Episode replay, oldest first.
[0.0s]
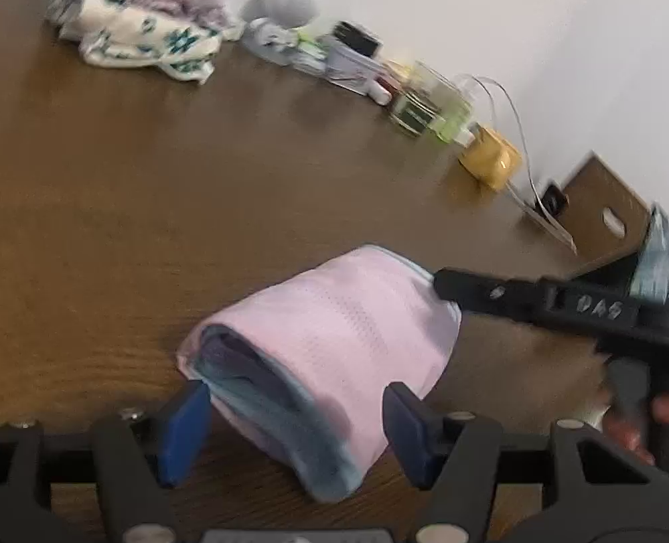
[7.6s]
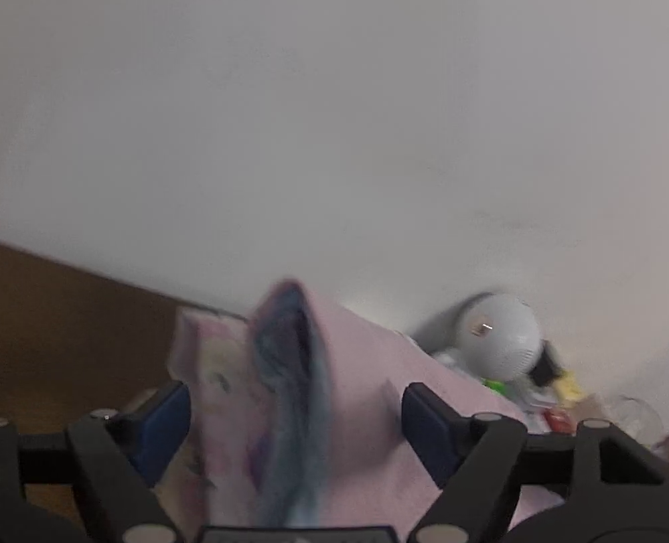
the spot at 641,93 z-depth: 34.0 centimeters
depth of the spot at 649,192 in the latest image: 45.4 centimeters
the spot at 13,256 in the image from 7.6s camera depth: 24.0 centimeters
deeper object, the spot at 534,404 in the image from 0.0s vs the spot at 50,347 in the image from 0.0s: the spot at 534,404 in the image from 0.0s
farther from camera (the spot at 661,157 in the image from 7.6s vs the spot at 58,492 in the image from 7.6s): the spot at 661,157 in the image from 7.6s
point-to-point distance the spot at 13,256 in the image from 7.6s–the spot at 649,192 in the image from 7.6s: 57.0 centimeters
